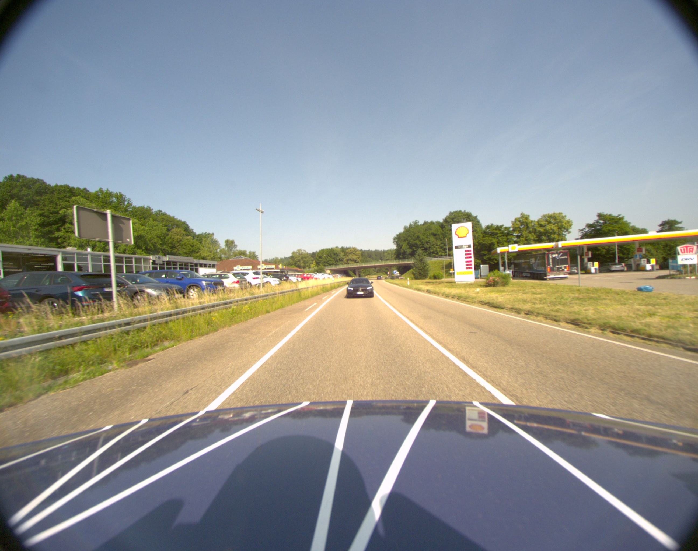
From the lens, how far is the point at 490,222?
6712 cm

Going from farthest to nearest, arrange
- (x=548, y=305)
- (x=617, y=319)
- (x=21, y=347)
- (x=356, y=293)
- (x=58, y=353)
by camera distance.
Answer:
(x=356, y=293) → (x=548, y=305) → (x=617, y=319) → (x=58, y=353) → (x=21, y=347)

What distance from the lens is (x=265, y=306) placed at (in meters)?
12.7

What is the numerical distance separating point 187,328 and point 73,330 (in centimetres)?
254

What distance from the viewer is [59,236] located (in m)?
63.6

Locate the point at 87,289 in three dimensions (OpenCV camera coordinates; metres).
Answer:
(-7.99, 0.34, 7.46)

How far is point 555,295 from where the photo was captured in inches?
448

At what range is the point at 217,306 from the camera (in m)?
9.19

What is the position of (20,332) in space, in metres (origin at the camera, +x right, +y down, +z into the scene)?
(-5.84, 0.96, 4.33)

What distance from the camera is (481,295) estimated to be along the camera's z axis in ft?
43.8

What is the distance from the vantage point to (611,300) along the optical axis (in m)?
9.11

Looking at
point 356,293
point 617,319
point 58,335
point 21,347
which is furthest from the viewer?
point 356,293

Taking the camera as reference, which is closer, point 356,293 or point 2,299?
point 2,299

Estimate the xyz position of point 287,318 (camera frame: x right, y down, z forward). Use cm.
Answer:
(-265, 170, 1029)

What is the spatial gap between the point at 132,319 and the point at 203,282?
22.7ft

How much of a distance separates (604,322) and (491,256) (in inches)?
2602

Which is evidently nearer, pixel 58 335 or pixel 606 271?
pixel 58 335

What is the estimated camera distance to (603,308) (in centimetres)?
786

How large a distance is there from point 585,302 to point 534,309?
2482 millimetres

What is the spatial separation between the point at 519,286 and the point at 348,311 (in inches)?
505

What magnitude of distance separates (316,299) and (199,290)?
26.5 ft

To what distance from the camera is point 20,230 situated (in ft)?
177

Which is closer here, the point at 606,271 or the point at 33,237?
the point at 606,271
